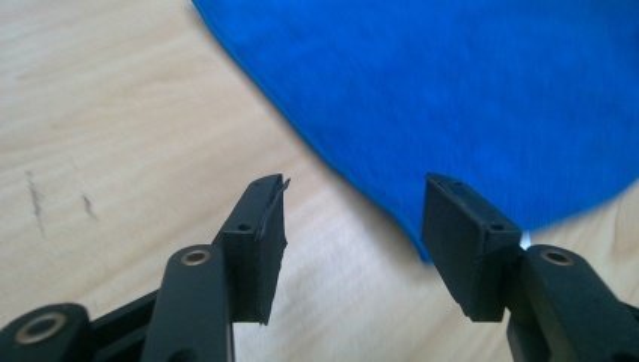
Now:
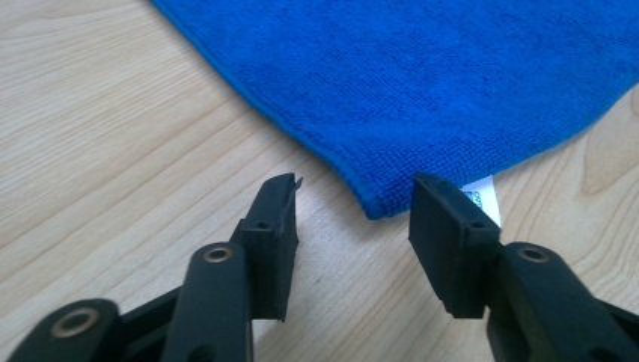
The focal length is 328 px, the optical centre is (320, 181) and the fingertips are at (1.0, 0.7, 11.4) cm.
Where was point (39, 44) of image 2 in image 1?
[158, 101]
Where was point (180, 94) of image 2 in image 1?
[265, 148]
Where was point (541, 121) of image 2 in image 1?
[575, 183]
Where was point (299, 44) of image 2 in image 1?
[363, 110]
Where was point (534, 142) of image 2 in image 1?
[567, 205]
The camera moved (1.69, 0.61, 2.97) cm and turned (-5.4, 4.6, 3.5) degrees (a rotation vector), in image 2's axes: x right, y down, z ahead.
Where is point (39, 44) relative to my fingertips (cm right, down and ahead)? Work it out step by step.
Same point in image 1: (158, 101)
Lens distortion: small
Without the rotation = (158, 101) rotated by (5.4, -4.6, -3.5) degrees = (113, 75)
Disparity in x = 113 - 39 = 74 px
Pixels from centre = 113 - 320 = -207 px
Depth = (focal length * move right - pixels from centre * move ahead) / disparity = (328 * 1.69 - (-207) * 2.97) / 74 = (554.32 - (-614.79)) / 74 = 1169.11 / 74 = 15.8 cm
Right of the camera = (x - centre x) * depth / focal length = (39 - 320) * 15.8 / 328 = -13.5 cm
Down from the camera = (y - centre y) * depth / focal length = (44 - 181) * 15.8 / 328 = -6.6 cm
From the fingertips = (right, down, depth) - fingertips = (-13.5, -6.6, 15.8) - (1.0, 0.7, 11.4) = (-14.5, -7.3, 4.4) cm
Between the fingers? no
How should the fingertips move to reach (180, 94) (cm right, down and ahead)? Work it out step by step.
Same point in image 1: (265, 148)
Lens distortion: small
Without the rotation = (265, 148) rotated by (5.4, -4.6, -3.5) degrees = (234, 120)
Disparity in x = 234 - 180 = 54 px
Pixels from centre = 234 - 320 = -86 px
Depth = (focal length * move right - pixels from centre * move ahead) / disparity = (328 * 1.69 - (-86) * 2.97) / 54 = (554.32 - (-255.42)) / 54 = 809.74 / 54 = 15.0 cm
Right of the camera = (x - centre x) * depth / focal length = (180 - 320) * 15.0 / 328 = -6.4 cm
Down from the camera = (y - centre y) * depth / focal length = (94 - 181) * 15.0 / 328 = -4.0 cm
From the fingertips = (right, down, depth) - fingertips = (-6.4, -4.0, 15.0) - (1.0, 0.7, 11.4) = (-7.4, -4.7, 3.6) cm
Between the fingers? no
